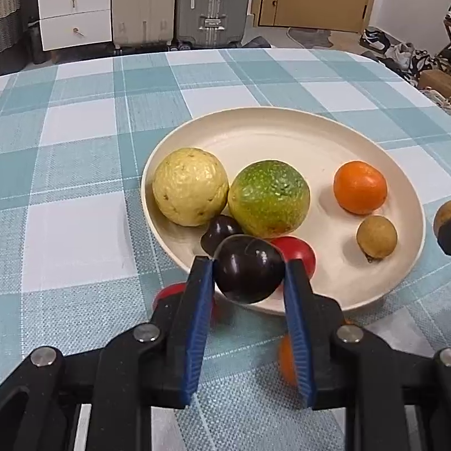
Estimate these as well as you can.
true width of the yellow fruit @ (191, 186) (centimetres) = 4.5
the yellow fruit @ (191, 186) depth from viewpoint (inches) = 7.5
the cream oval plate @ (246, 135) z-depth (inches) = 11.6
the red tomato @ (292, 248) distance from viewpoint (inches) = 7.1
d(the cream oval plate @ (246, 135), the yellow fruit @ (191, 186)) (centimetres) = 11.7
